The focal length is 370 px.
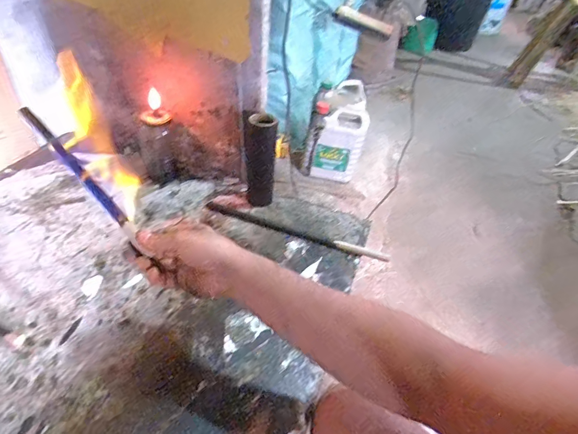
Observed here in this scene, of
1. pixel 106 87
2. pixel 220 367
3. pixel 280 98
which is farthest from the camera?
pixel 280 98

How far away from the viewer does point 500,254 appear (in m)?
1.249

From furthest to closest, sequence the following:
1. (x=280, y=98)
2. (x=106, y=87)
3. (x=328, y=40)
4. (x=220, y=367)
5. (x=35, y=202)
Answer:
1. (x=328, y=40)
2. (x=280, y=98)
3. (x=106, y=87)
4. (x=35, y=202)
5. (x=220, y=367)

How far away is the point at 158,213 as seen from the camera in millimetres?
697

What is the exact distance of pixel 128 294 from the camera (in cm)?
55.6

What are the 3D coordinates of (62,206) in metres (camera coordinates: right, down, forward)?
(-0.420, -0.019, 0.684)

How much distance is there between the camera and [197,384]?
0.465 meters

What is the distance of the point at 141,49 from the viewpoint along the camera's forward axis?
68.1 cm

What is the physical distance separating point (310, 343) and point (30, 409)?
0.340 metres

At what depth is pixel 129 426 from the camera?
0.423 m

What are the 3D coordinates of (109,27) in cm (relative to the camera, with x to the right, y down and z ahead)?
(-33.3, -35.1, 68.4)

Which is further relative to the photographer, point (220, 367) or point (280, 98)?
point (280, 98)

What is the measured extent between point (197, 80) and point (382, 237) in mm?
760

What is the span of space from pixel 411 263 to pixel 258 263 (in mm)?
901

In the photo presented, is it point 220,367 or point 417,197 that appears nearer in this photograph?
point 220,367

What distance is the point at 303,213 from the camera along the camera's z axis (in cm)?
73.7

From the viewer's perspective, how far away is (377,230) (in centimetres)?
118.9

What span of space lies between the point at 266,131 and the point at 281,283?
0.372 m

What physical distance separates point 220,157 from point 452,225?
0.932 metres

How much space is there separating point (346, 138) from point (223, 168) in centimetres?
45.7

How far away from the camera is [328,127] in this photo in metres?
1.075

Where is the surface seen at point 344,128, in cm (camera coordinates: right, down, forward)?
(16.2, -25.8, 107.2)

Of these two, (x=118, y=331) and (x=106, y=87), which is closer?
(x=118, y=331)
